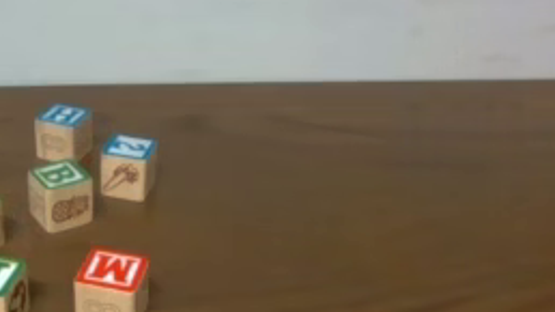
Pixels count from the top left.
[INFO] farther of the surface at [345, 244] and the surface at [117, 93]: the surface at [117, 93]
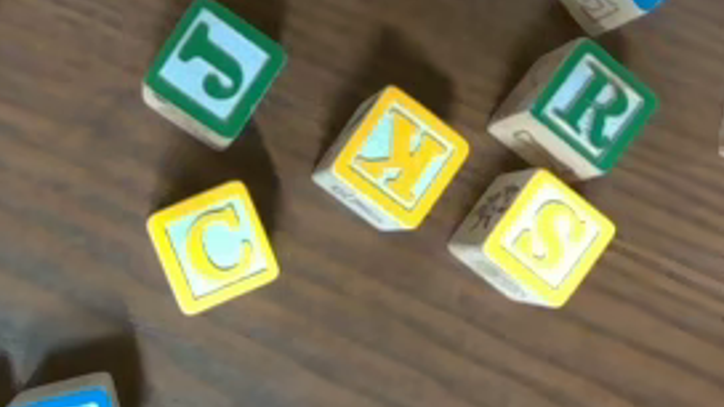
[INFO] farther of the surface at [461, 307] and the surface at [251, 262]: the surface at [461, 307]
